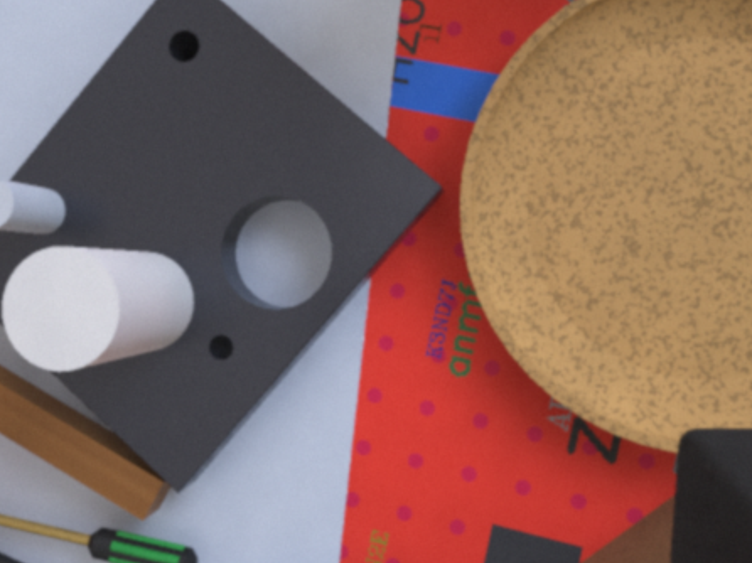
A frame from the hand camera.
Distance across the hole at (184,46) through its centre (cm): 1.1
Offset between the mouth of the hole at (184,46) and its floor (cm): 1.5
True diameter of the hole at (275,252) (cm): 3.9
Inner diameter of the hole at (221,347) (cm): 0.9
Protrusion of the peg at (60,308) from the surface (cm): 6.1
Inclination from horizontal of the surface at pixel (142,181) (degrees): 0
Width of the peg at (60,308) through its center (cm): 3.5
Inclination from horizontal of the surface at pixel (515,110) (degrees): 31
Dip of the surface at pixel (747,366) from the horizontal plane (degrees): 1
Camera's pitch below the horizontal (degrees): 83
